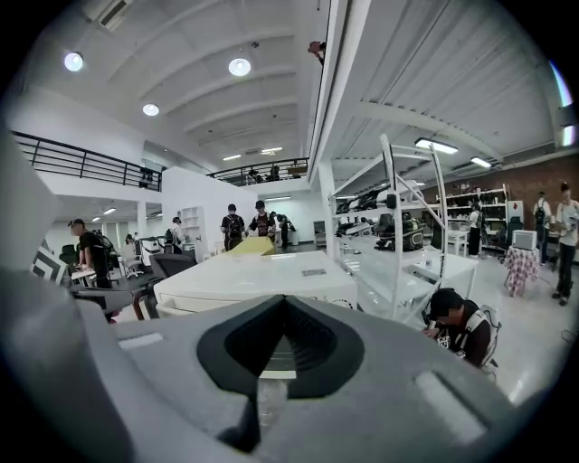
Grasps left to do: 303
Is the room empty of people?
No, several people are there.
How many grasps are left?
There are 303 grasps left to do.
Are the camera and the spot at <366, 141> separated by more than 6 metres? Return a boolean.
False
distance camera the spot at <393, 291>
No need to be exact.
0.9 metres.
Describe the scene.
A wide fisheye view shows a bright, white workshop-like room with a high ceiling and an upper level with dark railings. Several people stand around the room, and one is crouched low at the right near a white metal frame. A grey gripper with dark jaws fills the foreground, in front of a large white surface.
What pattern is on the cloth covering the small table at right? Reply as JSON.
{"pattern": "red and white mottled print"}
